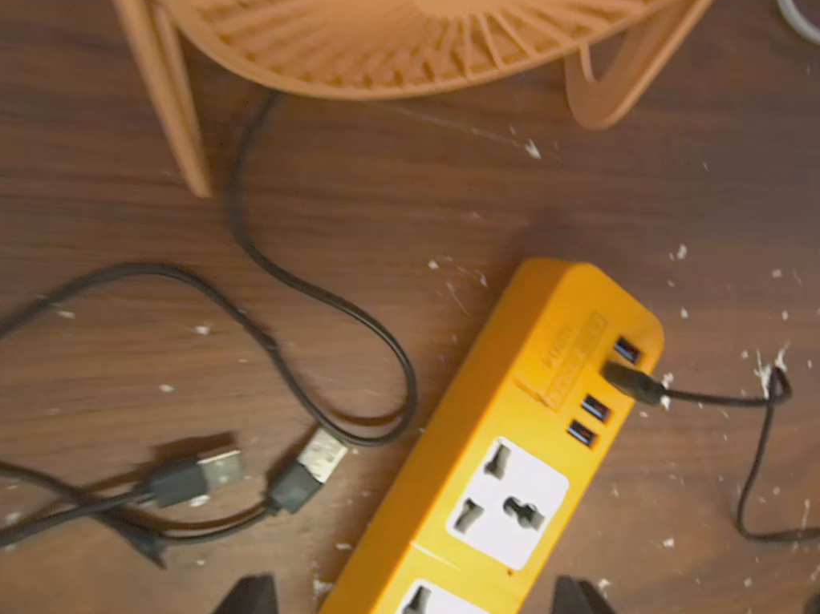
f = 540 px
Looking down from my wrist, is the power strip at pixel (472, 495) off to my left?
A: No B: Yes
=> A
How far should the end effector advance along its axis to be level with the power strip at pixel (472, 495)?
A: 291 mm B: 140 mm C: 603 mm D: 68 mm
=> D
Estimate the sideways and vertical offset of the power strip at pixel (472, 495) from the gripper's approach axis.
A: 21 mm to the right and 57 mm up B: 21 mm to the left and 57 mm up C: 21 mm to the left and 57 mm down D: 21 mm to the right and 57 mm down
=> D
